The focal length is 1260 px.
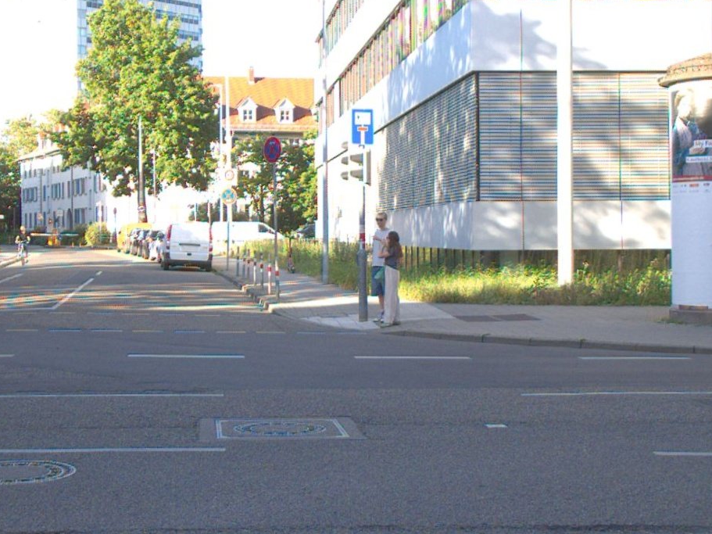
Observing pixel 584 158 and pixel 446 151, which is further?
pixel 446 151

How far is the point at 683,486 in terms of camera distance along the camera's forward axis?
7772 millimetres

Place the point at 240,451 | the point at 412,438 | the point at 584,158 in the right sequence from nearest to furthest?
the point at 240,451, the point at 412,438, the point at 584,158

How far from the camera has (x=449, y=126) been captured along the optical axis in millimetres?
35709

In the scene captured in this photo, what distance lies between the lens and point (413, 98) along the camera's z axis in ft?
134

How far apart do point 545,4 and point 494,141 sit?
350 centimetres

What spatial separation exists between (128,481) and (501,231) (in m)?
24.7

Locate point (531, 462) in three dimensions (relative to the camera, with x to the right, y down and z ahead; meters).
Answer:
(1.15, 1.23, 8.50)

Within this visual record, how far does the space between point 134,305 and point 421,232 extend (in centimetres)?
1423

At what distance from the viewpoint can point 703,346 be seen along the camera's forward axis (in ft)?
59.1

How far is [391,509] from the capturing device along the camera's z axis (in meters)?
6.98

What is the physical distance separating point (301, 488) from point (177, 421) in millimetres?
3003

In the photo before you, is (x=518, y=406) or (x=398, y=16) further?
(x=398, y=16)

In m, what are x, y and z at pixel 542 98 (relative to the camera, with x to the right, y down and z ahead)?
(4.67, -4.05, 32.06)

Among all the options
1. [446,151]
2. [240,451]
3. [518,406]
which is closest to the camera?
[240,451]

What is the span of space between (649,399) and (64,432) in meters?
5.39

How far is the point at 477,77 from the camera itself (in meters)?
32.1

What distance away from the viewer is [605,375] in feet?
46.3

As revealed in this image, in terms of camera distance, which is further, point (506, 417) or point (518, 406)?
point (518, 406)

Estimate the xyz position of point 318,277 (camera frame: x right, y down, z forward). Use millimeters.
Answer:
(-1093, 291, 36628)

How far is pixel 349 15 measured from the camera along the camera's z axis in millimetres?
61385

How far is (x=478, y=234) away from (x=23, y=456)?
23871 mm

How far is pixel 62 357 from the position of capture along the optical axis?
15576mm
